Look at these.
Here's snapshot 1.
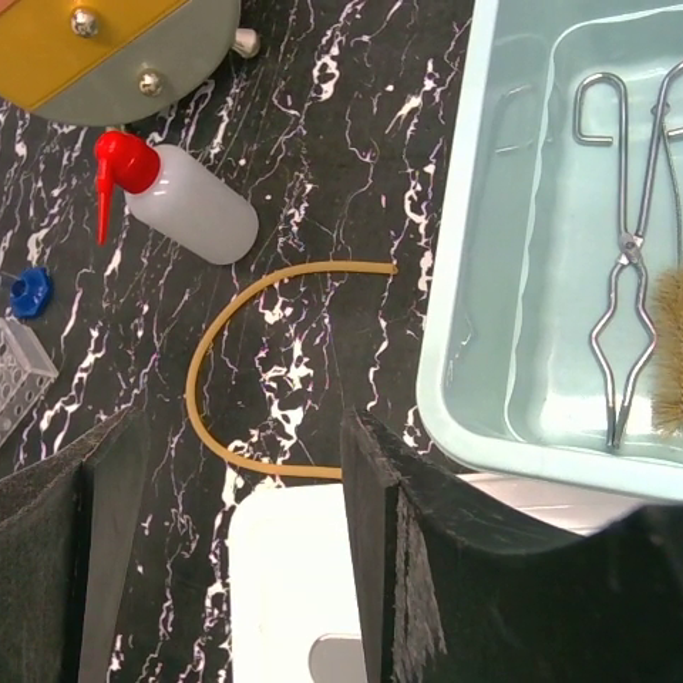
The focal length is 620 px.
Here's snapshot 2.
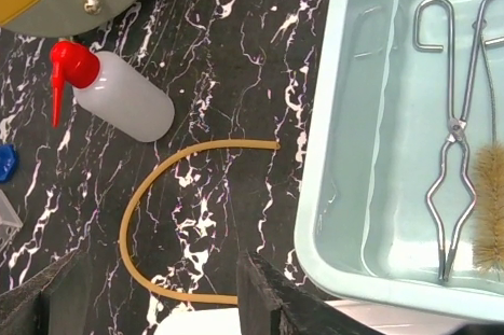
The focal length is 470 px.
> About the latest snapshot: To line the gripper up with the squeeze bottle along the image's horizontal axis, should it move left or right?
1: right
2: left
2
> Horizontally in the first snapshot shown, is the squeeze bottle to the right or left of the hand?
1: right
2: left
2
